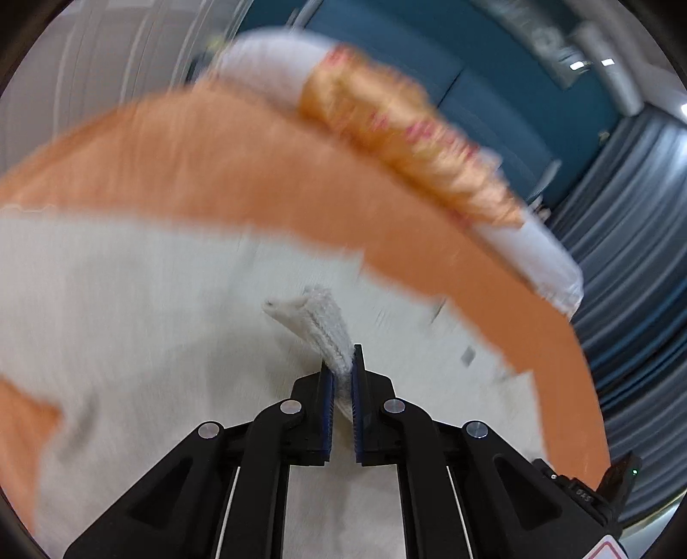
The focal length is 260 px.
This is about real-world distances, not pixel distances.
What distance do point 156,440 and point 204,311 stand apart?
0.339 feet

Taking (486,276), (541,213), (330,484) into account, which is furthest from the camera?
(541,213)

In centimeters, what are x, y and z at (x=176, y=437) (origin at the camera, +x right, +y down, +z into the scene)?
(-10.4, 9.1, 12.2)

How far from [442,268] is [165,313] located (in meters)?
0.433

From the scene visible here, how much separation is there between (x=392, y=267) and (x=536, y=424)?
0.356 meters

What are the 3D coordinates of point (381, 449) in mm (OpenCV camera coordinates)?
(10, 45, 65)

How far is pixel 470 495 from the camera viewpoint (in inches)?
1.91

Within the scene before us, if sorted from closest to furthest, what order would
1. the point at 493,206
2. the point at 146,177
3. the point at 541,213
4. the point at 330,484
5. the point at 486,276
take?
the point at 330,484
the point at 146,177
the point at 486,276
the point at 493,206
the point at 541,213

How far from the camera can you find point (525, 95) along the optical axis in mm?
1059

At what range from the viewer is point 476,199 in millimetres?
647

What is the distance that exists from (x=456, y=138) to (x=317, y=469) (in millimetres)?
833

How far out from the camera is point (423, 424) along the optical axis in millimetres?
70

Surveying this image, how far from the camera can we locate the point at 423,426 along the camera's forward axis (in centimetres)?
6.8

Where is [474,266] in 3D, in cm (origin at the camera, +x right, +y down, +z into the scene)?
(30.2, -5.5, 56.7)

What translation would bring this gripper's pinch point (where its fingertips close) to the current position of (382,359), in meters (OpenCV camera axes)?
(0.037, 0.032, 0.120)

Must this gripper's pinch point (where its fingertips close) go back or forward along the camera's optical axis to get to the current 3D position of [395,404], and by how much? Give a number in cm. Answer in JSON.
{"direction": "back", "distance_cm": 5.1}

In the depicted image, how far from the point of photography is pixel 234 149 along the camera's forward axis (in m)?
0.366

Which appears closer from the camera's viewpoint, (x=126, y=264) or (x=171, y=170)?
(x=126, y=264)

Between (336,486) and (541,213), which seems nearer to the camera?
(336,486)

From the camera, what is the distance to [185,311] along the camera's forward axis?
0.174m

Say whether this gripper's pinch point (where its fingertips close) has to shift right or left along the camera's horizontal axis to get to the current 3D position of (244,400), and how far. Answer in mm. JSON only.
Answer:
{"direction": "left", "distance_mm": 69}

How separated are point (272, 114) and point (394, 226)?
0.438 meters

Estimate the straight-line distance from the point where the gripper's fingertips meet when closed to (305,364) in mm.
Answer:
84

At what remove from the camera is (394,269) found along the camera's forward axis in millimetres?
376

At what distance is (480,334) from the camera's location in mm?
396

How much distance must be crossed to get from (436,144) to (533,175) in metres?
1.372

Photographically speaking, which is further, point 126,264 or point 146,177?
point 146,177
